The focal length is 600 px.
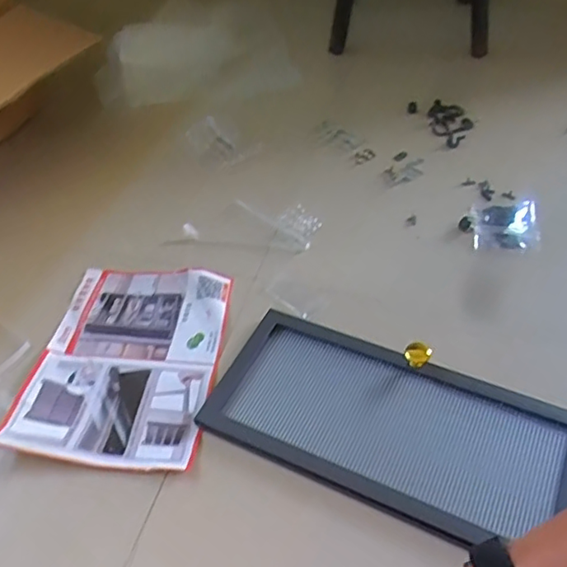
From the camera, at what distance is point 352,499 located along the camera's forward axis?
56.5cm

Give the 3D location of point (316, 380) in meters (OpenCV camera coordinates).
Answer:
(0.038, 0.109, 0.682)

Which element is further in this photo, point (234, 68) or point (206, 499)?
point (234, 68)

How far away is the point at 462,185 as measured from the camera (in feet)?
3.01

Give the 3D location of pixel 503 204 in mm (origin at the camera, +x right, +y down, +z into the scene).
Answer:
(315, -113, 865)

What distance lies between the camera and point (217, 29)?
1.28 meters

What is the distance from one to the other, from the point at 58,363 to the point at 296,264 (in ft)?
1.04

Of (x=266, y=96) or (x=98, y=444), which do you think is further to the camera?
(x=266, y=96)

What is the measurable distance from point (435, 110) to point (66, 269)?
0.68m

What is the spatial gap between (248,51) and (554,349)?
915 mm

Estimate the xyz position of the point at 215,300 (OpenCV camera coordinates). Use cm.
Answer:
(-8.4, 2.1, 74.7)

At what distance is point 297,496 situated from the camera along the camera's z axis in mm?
568

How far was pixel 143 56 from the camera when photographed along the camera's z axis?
1357 mm

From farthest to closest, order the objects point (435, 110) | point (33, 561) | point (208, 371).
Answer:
point (435, 110)
point (208, 371)
point (33, 561)

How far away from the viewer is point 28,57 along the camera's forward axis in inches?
36.82

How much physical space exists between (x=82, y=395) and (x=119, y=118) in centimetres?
59.2

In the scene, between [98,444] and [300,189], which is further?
[300,189]

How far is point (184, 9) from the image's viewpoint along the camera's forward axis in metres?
1.28

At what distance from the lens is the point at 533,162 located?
987 mm

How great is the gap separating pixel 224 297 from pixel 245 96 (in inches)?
28.84

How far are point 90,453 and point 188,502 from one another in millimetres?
120

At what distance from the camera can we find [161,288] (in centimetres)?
77.2

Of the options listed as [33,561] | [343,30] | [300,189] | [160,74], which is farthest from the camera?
[160,74]
